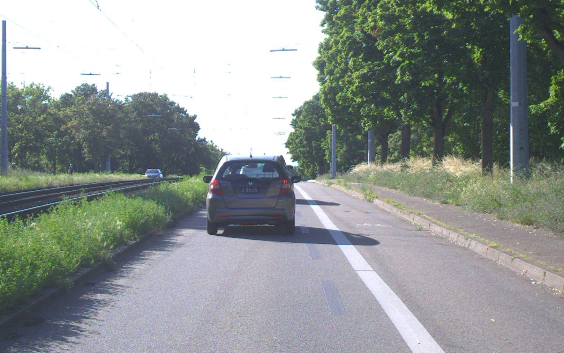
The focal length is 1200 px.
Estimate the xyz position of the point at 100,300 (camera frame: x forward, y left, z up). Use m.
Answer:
(12.40, 1.88, -1.27)

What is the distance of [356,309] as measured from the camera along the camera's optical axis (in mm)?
11695

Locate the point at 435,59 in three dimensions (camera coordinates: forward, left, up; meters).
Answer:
(34.16, -4.40, 3.32)

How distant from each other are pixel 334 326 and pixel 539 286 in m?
4.73

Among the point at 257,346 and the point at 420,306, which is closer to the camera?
the point at 257,346

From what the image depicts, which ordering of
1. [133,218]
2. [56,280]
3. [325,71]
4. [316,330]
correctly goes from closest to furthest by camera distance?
[316,330] < [56,280] < [133,218] < [325,71]

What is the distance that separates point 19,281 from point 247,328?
203 cm

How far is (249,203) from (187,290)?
8055mm

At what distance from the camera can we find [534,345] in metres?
9.80

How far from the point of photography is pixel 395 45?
125 ft

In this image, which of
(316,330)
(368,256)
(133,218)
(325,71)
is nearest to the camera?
(316,330)

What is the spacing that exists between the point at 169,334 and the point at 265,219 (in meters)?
11.4

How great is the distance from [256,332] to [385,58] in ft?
121

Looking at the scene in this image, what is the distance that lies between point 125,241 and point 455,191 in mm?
18059

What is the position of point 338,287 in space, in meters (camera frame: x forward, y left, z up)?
(13.57, -0.64, -1.25)

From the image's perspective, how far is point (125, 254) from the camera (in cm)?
1654

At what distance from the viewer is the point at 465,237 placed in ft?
72.3

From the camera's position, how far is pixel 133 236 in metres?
18.2

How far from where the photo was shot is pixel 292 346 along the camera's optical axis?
944 cm

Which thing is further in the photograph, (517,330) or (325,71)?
(325,71)

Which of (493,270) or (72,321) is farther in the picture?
(493,270)

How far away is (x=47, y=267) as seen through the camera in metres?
11.5

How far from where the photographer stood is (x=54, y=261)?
12043 millimetres
